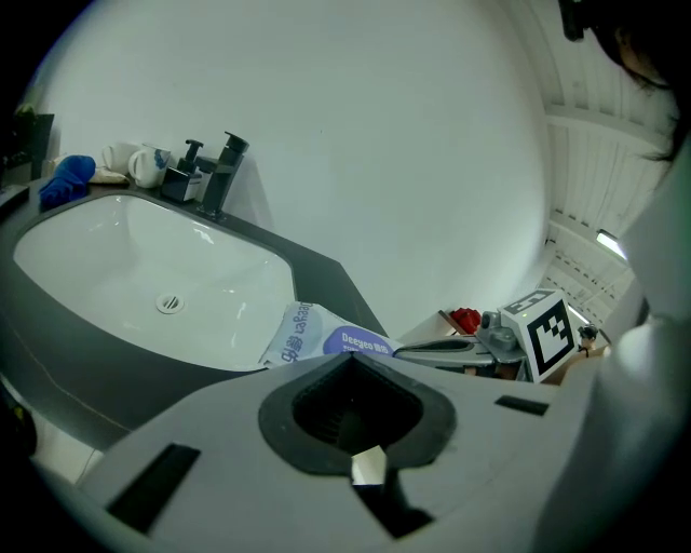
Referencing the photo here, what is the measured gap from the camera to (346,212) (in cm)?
47.2

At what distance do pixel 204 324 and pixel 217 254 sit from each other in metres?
0.20

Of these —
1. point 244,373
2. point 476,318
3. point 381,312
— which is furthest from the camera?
point 476,318

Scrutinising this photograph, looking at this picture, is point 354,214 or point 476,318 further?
point 476,318

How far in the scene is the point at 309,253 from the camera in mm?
461

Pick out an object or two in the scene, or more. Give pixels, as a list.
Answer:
- faucet [221, 173]

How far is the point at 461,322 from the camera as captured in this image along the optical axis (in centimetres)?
106.4

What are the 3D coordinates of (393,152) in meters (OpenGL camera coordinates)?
(0.142, 0.375, -0.418)

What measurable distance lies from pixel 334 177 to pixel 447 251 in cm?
65.7

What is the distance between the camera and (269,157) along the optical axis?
0.32 meters

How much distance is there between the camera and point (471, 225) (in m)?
0.72

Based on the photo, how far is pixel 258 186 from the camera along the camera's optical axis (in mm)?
351

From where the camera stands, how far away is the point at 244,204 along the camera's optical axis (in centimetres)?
36.0

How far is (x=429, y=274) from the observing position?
78.6cm

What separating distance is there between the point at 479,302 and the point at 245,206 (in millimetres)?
1969

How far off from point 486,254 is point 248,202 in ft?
4.50

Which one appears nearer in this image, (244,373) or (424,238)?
(244,373)

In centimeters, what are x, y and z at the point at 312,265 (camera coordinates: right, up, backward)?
(-8.7, 2.6, -40.7)
